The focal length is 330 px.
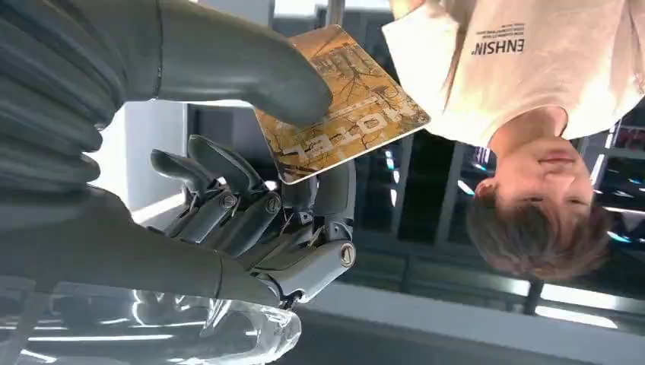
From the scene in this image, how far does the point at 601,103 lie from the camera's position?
0.599m

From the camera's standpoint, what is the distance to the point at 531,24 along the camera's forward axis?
58.2cm

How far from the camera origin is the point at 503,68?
60.4 cm

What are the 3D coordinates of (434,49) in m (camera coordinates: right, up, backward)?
(0.213, 0.260, -0.625)

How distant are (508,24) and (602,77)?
0.620ft

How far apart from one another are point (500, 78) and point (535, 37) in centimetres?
8.6

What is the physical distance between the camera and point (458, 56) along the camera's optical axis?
62.7cm

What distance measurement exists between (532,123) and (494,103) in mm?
75

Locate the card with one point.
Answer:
[342, 106]

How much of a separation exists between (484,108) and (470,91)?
0.042 metres

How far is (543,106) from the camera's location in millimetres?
591

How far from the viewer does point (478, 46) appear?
1.998 ft

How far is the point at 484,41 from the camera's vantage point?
0.605m

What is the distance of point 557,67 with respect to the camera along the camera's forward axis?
0.579 meters

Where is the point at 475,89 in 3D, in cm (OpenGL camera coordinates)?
(29.1, 18.3, -62.7)
